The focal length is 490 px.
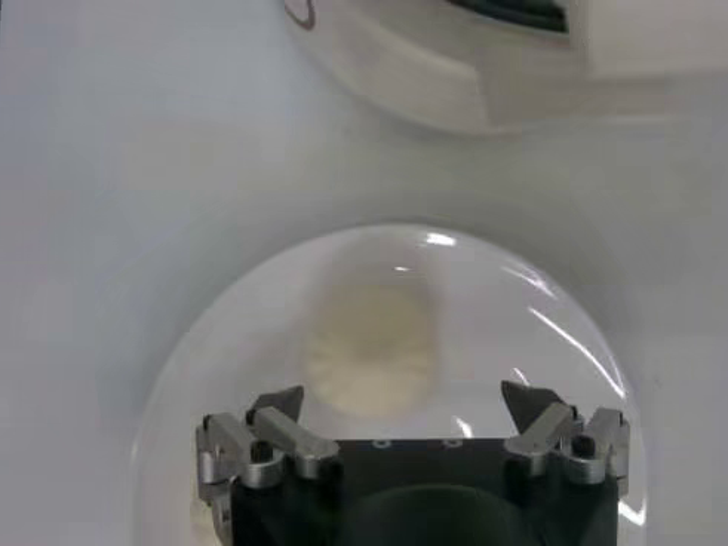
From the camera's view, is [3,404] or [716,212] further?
[716,212]

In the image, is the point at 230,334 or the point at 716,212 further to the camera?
the point at 716,212

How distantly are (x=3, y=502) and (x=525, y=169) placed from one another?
38.8 centimetres

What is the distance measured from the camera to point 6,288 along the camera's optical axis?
0.306 meters

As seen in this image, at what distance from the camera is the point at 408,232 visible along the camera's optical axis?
30.2 centimetres

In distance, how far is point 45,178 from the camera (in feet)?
1.023

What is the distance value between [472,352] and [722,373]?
0.596 ft

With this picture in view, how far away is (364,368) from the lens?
309mm

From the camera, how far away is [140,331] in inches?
12.14

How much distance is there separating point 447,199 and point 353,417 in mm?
154

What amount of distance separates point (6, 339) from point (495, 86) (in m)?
0.314

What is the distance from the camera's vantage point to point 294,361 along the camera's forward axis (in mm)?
307

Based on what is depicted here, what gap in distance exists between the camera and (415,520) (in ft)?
0.410

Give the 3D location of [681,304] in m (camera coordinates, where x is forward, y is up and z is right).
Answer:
(0.328, -0.022, 0.220)

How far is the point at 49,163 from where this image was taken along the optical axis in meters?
0.313

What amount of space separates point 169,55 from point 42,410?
0.236m

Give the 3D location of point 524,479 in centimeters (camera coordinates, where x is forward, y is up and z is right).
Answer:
(14.5, -6.3, 4.9)

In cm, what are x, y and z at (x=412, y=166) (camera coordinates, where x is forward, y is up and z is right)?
(32.4, 7.0, 3.3)

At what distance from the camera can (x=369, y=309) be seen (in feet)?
1.013

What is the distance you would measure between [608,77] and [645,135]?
240 mm
